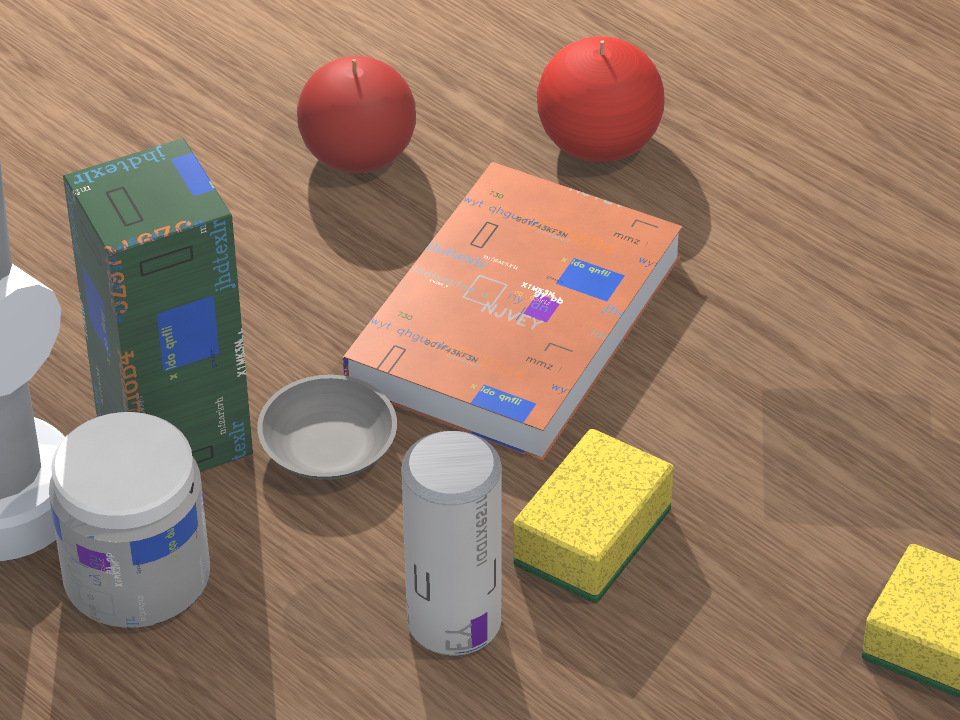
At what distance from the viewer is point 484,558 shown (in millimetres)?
1625

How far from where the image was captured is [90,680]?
5.474 feet

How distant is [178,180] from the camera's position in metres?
1.668

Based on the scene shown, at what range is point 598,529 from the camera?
1.692 metres

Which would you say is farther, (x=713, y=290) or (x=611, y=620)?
(x=713, y=290)

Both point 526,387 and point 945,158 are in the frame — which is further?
point 945,158

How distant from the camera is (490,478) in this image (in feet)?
5.226

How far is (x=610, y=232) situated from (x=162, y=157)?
32.8 cm

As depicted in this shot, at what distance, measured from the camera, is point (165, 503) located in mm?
1632

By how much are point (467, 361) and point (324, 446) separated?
10.0 centimetres

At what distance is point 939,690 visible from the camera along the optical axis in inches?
65.30

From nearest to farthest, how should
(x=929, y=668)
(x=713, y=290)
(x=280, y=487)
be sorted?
(x=929, y=668) < (x=280, y=487) < (x=713, y=290)

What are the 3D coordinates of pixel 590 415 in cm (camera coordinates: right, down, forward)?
(6.6, 3.3, 180.7)

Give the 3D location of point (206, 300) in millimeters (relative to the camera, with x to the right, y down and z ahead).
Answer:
(-153, -33, 1684)

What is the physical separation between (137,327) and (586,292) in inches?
12.08

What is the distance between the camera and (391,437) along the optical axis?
1.770 meters

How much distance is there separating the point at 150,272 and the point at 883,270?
497mm
